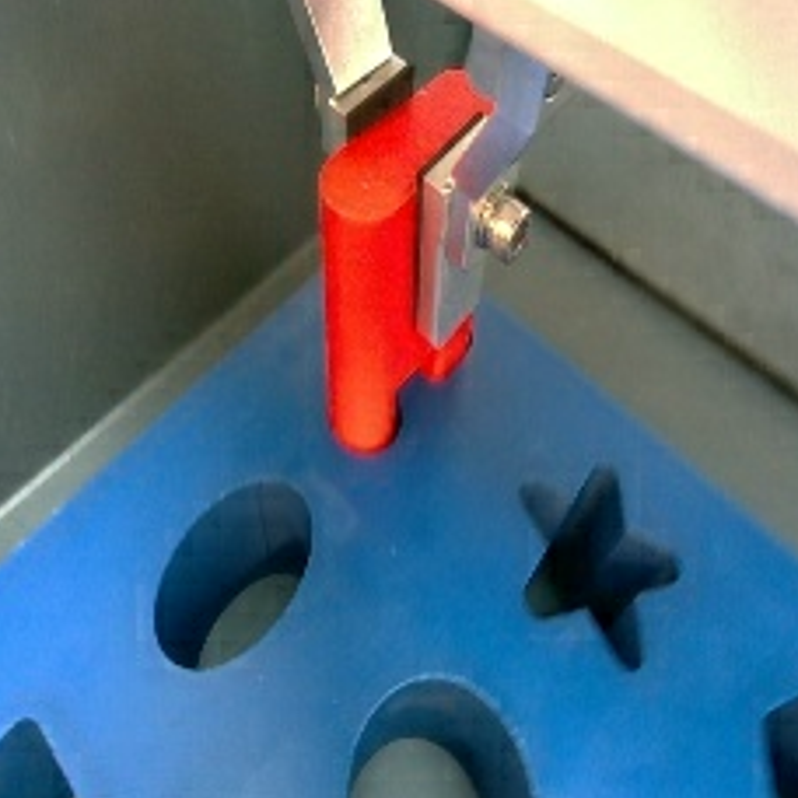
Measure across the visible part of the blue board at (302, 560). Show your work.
Physical size ~ 21.3 cm
Opposite edges: (8, 560), (792, 560)
Size in the image = 792 - 8 = 784 px
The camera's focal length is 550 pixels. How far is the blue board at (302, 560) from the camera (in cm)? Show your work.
Depth = focal length * physical size / size in the image = 550 * 21.3 / 784 = 14.9 cm
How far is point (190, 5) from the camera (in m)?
0.192
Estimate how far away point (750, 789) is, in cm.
12.6
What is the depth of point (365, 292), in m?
0.125
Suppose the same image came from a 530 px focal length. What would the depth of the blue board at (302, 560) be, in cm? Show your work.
Depth = focal length * physical size / size in the image = 530 * 21.3 / 784 = 14.4 cm
